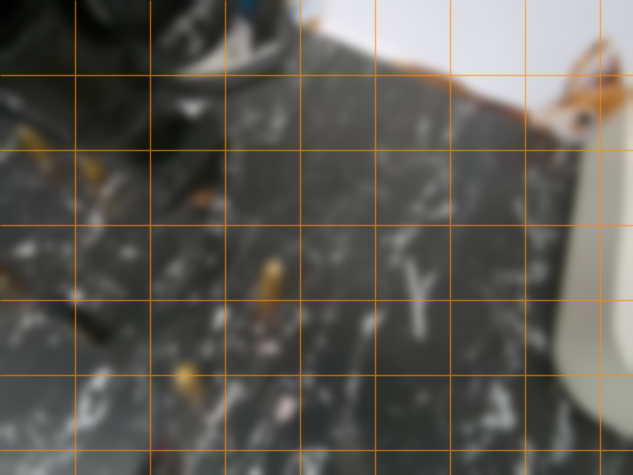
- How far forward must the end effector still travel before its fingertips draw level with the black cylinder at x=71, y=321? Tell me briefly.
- About 5.7 inches, forward only.
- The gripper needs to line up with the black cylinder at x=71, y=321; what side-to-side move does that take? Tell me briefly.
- For the black cylinder at x=71, y=321: 5.5 inches to the left.
